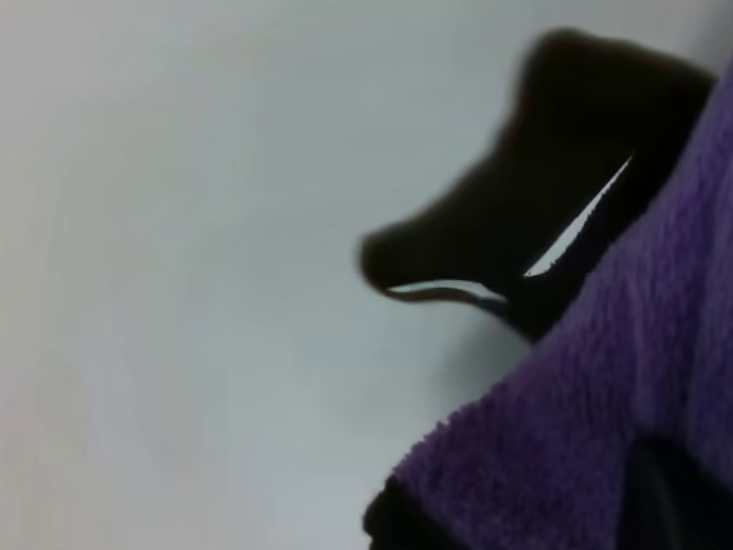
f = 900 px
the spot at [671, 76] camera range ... 6.5 inches
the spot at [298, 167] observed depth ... 7.2 inches
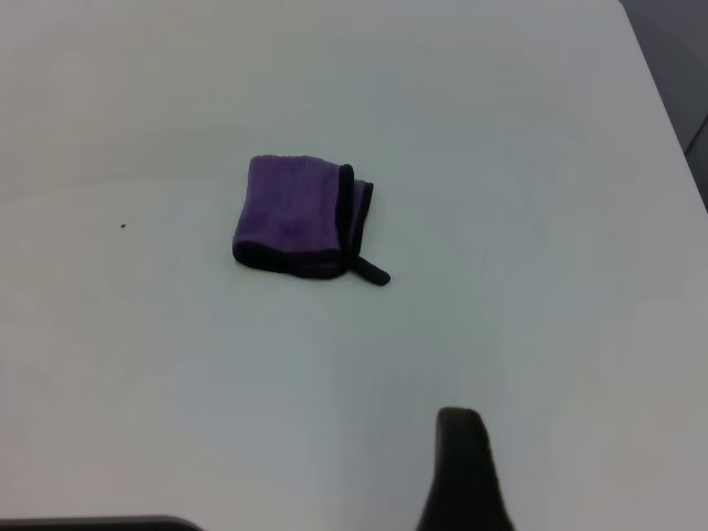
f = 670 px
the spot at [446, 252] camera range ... 23.0 inches
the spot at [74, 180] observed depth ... 24.6 inches
